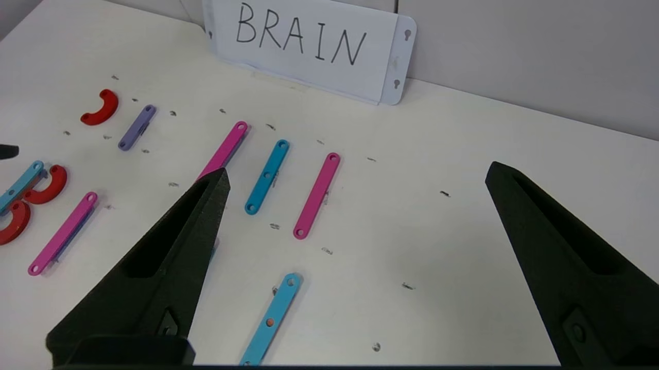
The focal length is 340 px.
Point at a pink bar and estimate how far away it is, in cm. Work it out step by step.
Location: (323, 180)
Edge pixels: (298, 238), (335, 153)
Size in pixels = √((335 - 298)² + (238 - 153)²) = 93 px
True size ≈ 12.8 cm
Distance from the camera = focal length · true size / size in pixels = 340 · 12.8 / 93 = 46.8 cm
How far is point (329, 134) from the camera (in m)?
0.49
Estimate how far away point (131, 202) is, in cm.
48.1
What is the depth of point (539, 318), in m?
0.36
